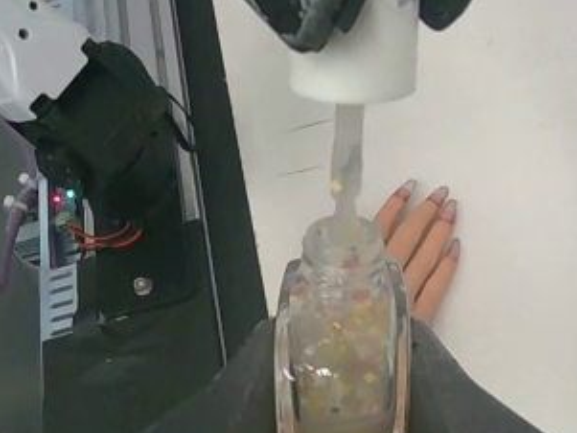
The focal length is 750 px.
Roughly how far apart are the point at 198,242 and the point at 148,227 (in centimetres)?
4.0

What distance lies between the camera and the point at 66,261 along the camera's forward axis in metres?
0.579

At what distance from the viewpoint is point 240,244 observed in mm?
559

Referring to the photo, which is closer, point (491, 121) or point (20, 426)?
point (20, 426)

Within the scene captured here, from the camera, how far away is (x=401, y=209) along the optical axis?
52.0 cm

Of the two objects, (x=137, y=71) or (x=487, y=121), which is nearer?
(x=137, y=71)

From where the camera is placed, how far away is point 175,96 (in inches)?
24.93

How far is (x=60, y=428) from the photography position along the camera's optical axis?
0.507 m

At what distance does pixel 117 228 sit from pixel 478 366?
11.04 inches

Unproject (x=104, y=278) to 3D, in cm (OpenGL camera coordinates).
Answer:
(-13.2, -4.6, -55.3)

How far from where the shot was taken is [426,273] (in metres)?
0.493

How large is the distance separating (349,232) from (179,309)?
1.415 ft

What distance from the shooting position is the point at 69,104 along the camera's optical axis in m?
0.461

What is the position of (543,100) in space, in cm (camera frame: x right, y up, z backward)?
(19.6, 8.9, -56.4)

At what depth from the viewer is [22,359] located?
0.543m

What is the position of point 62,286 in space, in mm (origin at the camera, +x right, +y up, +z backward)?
(-166, -52, -566)

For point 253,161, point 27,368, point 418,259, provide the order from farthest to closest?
1. point 253,161
2. point 27,368
3. point 418,259

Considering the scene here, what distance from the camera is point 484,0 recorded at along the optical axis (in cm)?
62.6

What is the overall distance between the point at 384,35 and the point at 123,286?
483 millimetres

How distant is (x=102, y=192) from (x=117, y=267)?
58 mm

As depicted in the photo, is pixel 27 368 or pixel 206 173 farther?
pixel 206 173

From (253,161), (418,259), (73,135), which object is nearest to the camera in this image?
(73,135)

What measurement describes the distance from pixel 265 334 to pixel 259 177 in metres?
0.452
